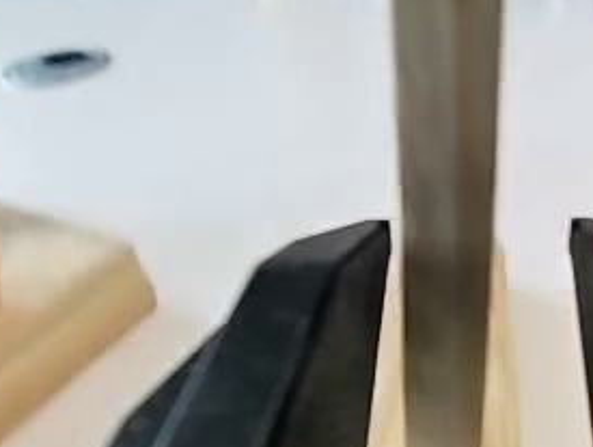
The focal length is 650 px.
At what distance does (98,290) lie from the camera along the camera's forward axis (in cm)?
20.8

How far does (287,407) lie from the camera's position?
63 mm

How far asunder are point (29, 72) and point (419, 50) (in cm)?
41.5

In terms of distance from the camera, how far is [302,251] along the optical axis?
0.088m

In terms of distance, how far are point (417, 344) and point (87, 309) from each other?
147 mm

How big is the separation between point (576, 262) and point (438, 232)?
0.109ft

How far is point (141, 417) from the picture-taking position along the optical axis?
0.069 metres

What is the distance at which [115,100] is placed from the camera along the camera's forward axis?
0.388 m

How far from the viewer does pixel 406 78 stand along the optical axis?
64mm

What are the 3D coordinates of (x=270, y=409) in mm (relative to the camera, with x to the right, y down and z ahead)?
(-2, 17, 63)

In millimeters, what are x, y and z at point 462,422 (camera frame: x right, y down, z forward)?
(20, 25, 79)

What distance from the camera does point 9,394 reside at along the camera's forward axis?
0.189 metres

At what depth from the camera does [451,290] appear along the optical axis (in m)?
0.072

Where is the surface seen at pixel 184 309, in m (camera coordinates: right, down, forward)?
(-0.034, 0.027, 0.222)

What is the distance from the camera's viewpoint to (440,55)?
0.062m

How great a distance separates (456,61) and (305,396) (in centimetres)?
3.6
